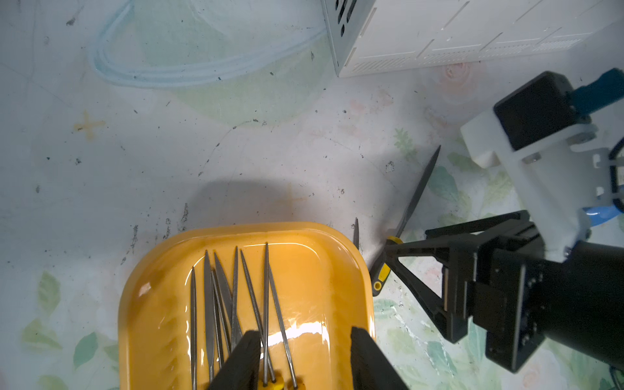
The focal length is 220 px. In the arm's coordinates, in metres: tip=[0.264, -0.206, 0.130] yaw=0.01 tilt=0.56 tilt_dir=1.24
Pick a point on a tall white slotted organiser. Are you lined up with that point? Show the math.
Tall white slotted organiser: at (386, 35)
Where the gripper would land: (280, 272)
Offset right in the image: about 0.087 m
Offset up in the image: about 0.193 m
Image right, in the arm's axes = (cos(yaw), sin(yaw)) = (cos(0.01), sin(0.01)) = (1.000, 0.010)
Image up, in the arm's axes = (-sin(yaw), cos(yaw)) = (-0.010, 1.000)
Move = offset right * image right + offset up * image up = 0.087 * (1.000, 0.010) + 0.193 * (-0.010, 1.000) = (0.085, 0.194) m
Goal = tip + move = (0.264, -0.206) + (0.085, 0.194) = (0.349, -0.012) m
Distance to move = sqrt(0.085^2 + 0.194^2) = 0.212 m
Lined up (within 0.02 m)? 0.212 >= 0.02, so no
